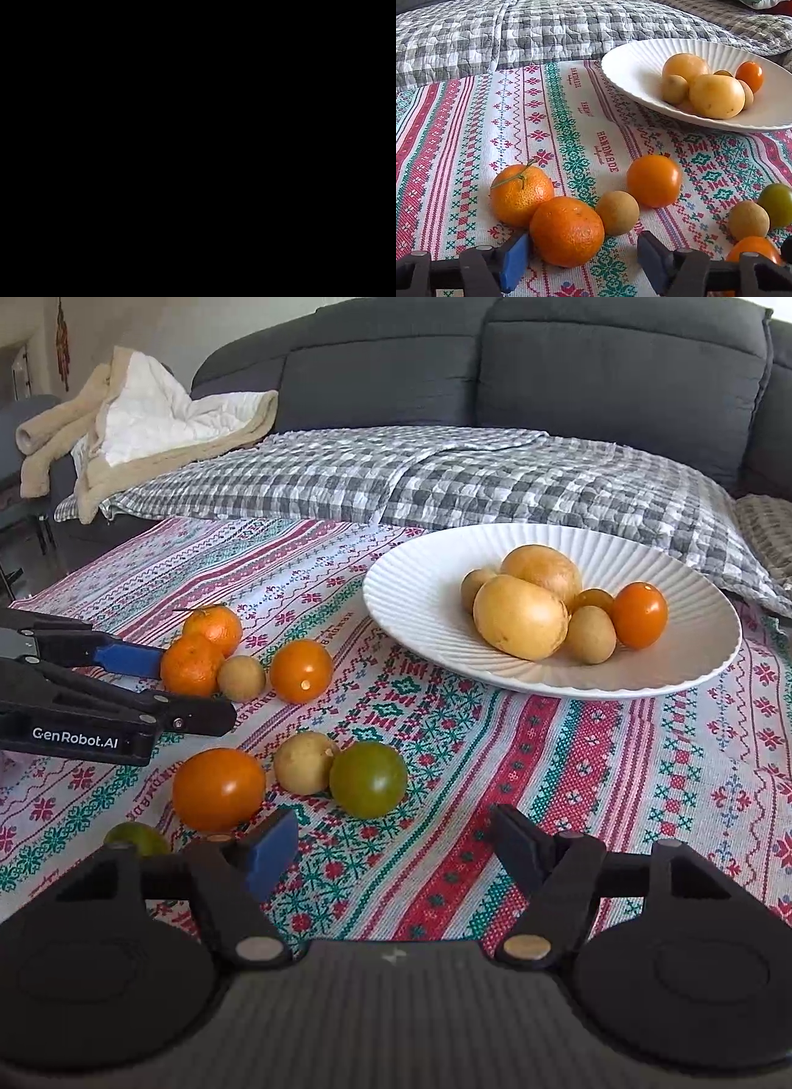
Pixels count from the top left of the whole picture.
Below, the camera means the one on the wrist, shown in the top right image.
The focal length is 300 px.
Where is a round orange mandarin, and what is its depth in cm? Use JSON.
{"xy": [567, 231], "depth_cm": 14.2}
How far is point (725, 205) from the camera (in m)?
0.185
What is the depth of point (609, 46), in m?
0.360
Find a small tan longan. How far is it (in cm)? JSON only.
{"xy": [618, 213], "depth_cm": 16.3}
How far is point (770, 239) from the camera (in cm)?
15.8
